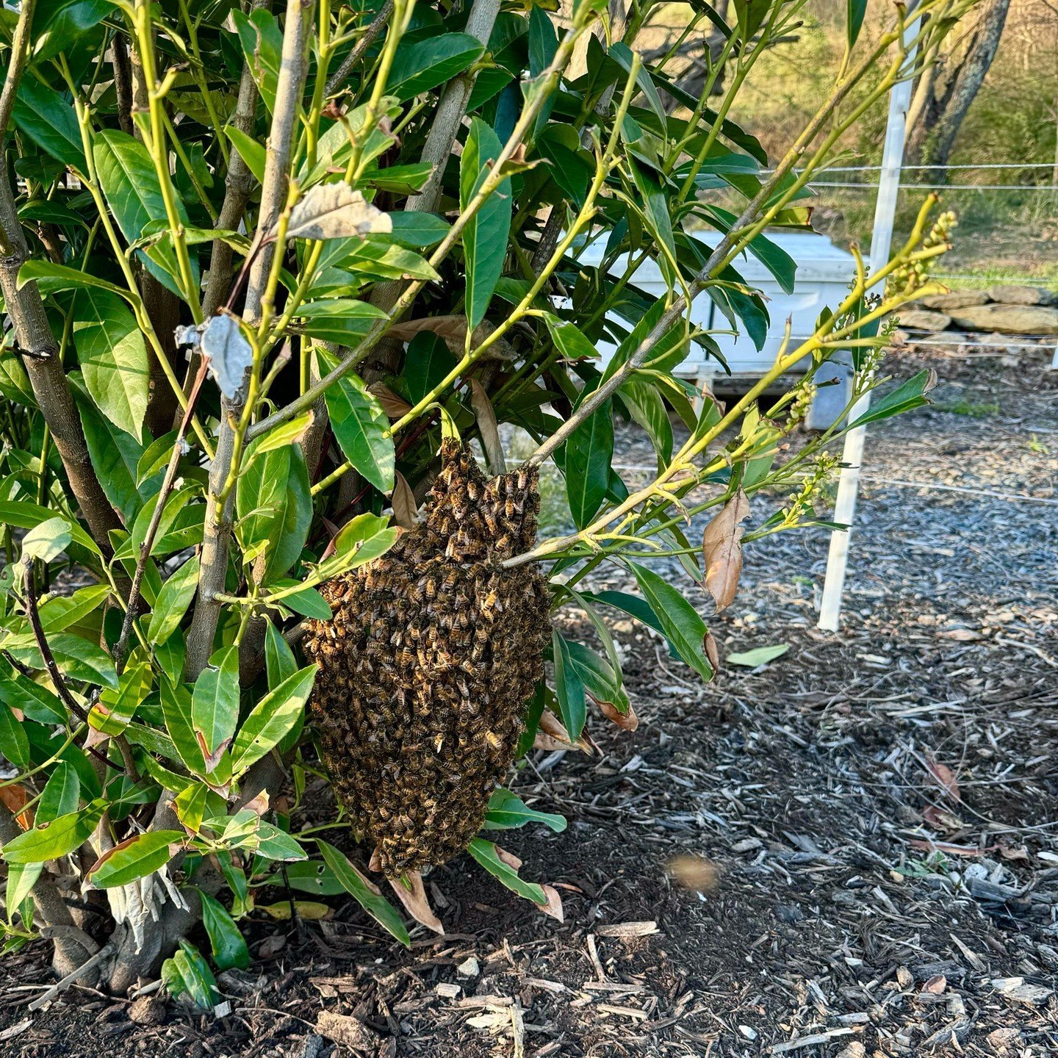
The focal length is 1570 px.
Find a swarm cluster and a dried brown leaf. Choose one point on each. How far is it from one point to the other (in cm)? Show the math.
Swarm cluster: pixel (433, 666), depth: about 104.1 cm
Dried brown leaf: pixel (725, 549), depth: about 98.3 cm
Difference in the image plane: about 20.2 cm
Depth difference = 104.1 - 98.3 = 5.8 cm
Distance = sqrt(difference in the image plane^2 + depth difference^2) = sqrt(20.2^2 + 5.8^2) = 21.0 cm
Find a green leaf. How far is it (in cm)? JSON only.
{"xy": [485, 219], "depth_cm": 94.9}
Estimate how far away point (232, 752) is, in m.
0.99
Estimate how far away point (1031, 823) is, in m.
1.52
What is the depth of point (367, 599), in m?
1.04
